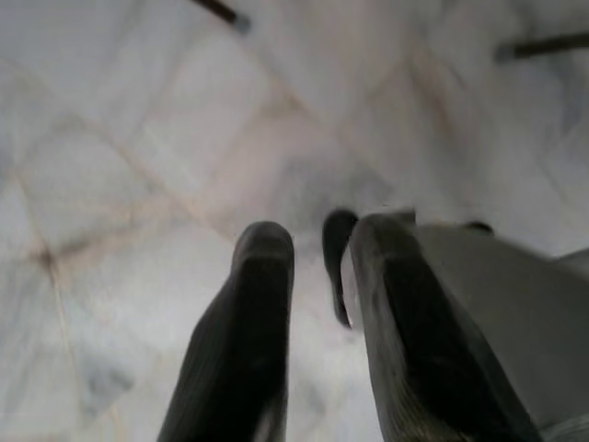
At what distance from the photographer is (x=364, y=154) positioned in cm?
64.0

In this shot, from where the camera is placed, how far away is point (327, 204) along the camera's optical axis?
64.3 centimetres

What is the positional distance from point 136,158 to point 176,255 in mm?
177

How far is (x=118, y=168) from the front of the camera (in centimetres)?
63.3

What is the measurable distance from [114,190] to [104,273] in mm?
144

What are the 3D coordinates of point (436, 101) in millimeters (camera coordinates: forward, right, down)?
(641, 239, -204)

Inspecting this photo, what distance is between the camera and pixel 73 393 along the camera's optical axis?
657 millimetres

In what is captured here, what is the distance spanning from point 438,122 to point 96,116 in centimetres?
58.3

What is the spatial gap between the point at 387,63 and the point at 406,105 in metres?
0.077

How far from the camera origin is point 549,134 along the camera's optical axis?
25.83 inches

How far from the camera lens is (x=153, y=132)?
0.631 meters

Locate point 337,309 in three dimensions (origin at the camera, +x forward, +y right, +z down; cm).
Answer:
(64.5, 6.8, 15.4)

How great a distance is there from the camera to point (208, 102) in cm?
63.0

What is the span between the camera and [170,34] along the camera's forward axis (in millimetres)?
622

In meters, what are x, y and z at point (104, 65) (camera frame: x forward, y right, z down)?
(0.624, -0.324, -0.259)

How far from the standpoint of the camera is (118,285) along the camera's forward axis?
64.5 centimetres

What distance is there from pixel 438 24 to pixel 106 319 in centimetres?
76.6

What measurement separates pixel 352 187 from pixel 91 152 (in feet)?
1.468
